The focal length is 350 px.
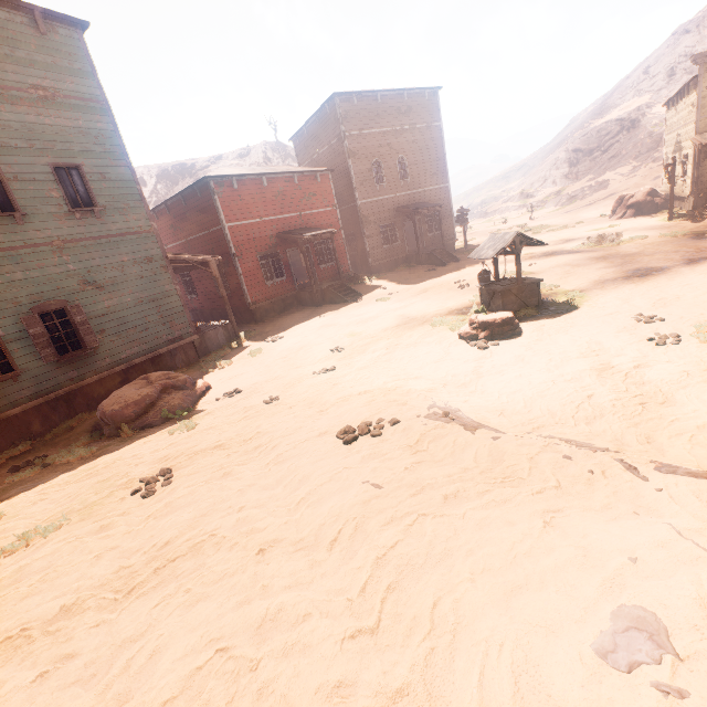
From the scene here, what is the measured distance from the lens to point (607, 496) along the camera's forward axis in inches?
79.4

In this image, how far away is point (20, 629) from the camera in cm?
268

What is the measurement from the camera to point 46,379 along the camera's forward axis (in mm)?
10133

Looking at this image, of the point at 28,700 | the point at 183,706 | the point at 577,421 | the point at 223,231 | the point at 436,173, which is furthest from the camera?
the point at 436,173

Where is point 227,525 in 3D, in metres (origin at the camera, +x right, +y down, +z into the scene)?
(-1.20, 1.63, 3.36)

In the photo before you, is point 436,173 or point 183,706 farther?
point 436,173

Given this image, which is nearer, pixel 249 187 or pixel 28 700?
pixel 28 700

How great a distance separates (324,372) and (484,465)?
23.1 feet

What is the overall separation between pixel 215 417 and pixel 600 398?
7.52 metres

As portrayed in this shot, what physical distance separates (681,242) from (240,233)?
1952cm

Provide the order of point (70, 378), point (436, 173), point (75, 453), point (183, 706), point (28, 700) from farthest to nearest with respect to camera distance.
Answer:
point (436, 173), point (70, 378), point (75, 453), point (28, 700), point (183, 706)

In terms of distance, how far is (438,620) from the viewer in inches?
63.8

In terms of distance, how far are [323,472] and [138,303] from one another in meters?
11.4

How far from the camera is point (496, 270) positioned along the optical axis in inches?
464

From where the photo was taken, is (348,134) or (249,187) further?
(348,134)

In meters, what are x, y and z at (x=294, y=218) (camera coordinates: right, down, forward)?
(-3.31, -7.57, 19.78)

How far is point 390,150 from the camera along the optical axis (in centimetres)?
2353

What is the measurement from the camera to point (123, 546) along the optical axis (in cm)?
352

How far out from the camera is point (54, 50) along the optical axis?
10352 millimetres

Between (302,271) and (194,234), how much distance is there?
348 inches

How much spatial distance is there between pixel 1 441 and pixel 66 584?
9313 millimetres

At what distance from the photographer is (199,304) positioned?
71.3 feet

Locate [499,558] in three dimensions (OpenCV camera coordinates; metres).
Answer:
(0.76, 1.06, 1.83)
